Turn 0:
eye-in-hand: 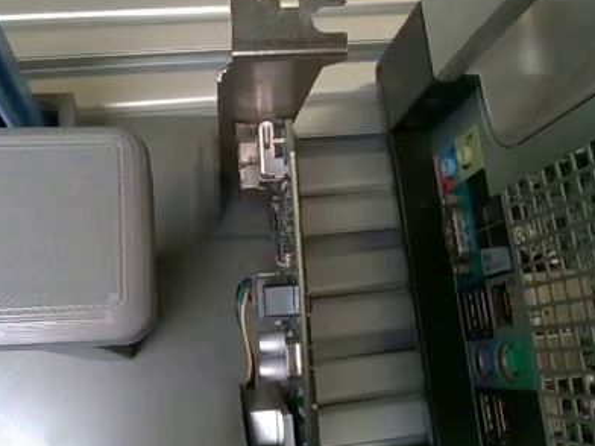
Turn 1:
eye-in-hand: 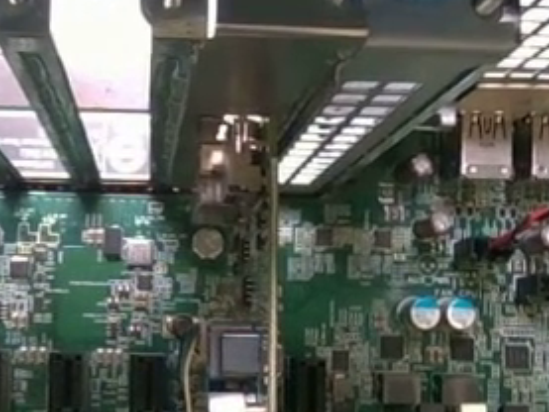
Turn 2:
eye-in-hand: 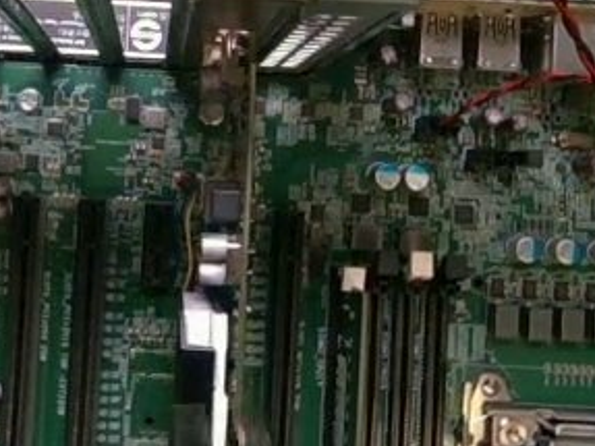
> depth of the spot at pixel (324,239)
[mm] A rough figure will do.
269
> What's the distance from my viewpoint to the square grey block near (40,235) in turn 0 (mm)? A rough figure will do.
71
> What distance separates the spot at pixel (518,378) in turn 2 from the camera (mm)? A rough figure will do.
281
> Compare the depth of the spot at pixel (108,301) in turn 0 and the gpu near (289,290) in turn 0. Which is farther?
gpu near (289,290) in turn 0
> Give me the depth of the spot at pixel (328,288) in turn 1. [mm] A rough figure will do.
211
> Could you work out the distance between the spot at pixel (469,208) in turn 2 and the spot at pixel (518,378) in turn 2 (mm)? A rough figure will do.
56
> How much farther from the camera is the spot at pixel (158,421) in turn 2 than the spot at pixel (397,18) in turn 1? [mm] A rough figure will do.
157
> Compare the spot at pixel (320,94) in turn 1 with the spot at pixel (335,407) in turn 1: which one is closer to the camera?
spot at pixel (320,94) in turn 1
